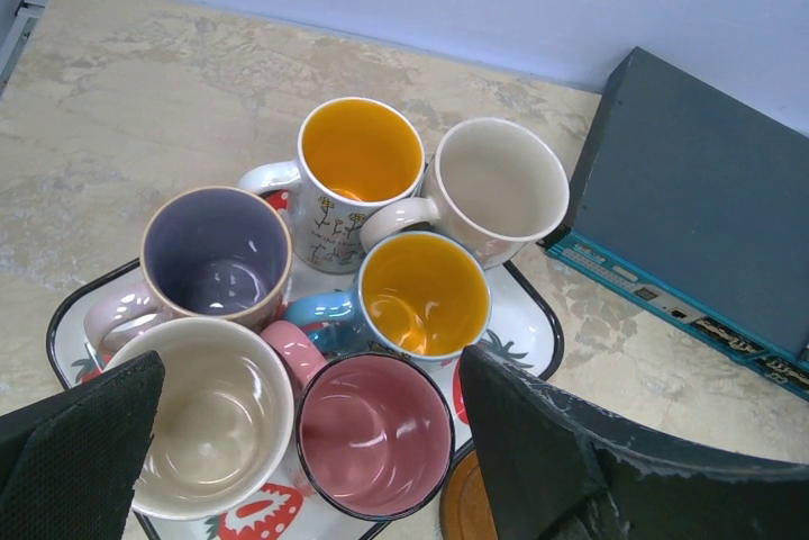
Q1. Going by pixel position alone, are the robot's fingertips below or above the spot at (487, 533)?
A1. In the 2D image, the robot's fingertips are above the spot at (487, 533).

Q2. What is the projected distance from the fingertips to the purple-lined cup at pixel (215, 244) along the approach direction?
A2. Still 17.0 centimeters.

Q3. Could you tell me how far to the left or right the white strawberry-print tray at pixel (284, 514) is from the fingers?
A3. Close to 3.1 centimeters left.

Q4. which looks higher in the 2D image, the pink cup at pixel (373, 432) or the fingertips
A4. The fingertips are higher in the 2D image.

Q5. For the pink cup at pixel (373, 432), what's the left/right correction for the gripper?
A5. Probably 3.2 centimeters right.

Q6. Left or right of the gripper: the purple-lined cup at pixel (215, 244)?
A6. Looks like left.

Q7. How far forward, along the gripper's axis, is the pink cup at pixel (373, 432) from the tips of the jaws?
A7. Still 6.8 centimeters.

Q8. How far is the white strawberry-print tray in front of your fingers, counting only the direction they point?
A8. 2.1 centimeters.

